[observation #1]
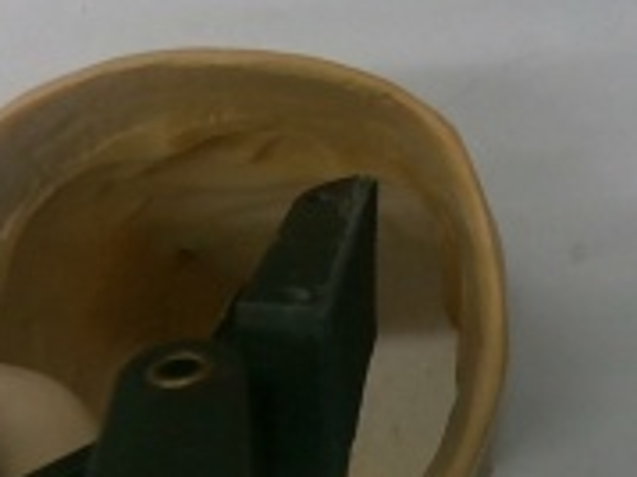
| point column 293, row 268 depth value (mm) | 82 |
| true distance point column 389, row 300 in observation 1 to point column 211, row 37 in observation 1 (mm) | 82 |
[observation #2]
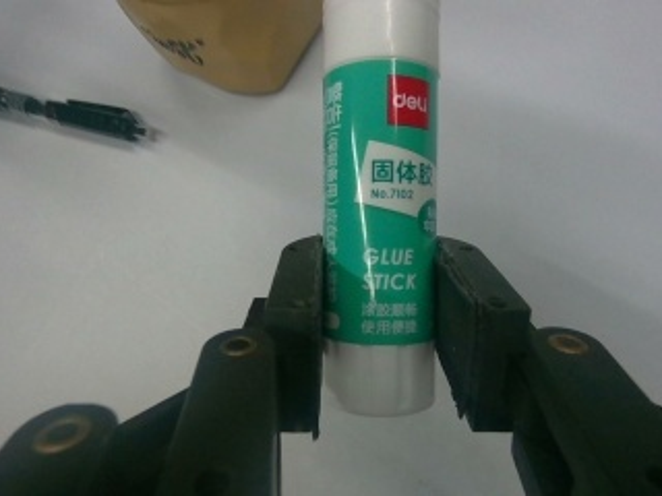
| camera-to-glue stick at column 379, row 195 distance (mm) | 77 |
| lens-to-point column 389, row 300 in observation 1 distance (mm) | 164 |
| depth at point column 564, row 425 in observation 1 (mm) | 150 |
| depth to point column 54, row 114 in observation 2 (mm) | 219 |
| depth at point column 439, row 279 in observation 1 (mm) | 162 |
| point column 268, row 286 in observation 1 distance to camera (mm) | 79 |
